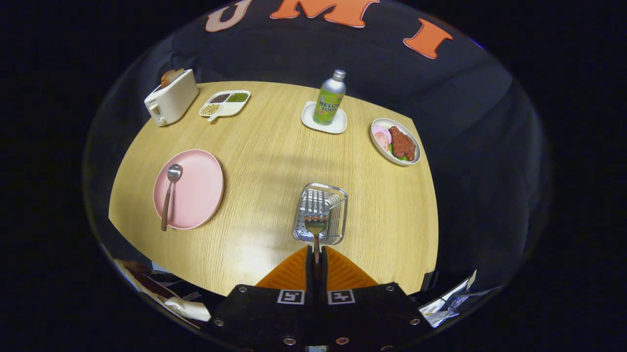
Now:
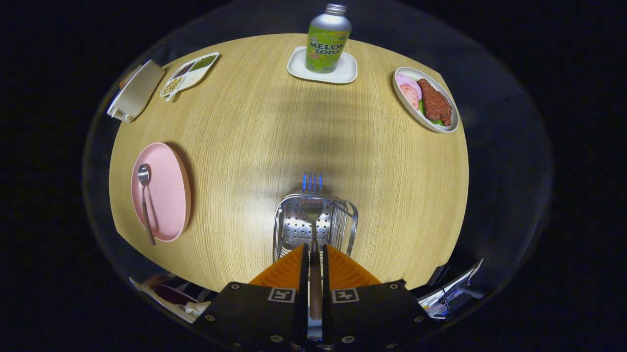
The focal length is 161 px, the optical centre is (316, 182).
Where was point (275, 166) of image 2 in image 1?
[291, 183]
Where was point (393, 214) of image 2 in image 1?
[373, 221]
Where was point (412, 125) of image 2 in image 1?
[383, 162]
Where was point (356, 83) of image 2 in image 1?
[345, 133]
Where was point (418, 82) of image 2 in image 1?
[389, 129]
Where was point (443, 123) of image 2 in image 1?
[407, 158]
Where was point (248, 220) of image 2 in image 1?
[265, 219]
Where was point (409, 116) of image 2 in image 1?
[381, 155]
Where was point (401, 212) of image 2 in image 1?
[380, 220]
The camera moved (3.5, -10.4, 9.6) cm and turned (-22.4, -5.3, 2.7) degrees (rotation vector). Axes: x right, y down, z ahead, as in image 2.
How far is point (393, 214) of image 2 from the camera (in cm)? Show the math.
In image 1: (373, 221)
Lens distortion: too large to triangulate
Estimated depth ≈ 25.0 cm
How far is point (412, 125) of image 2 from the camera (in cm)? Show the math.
In image 1: (383, 162)
Lens distortion: too large to triangulate
Estimated depth ≈ 25.7 cm
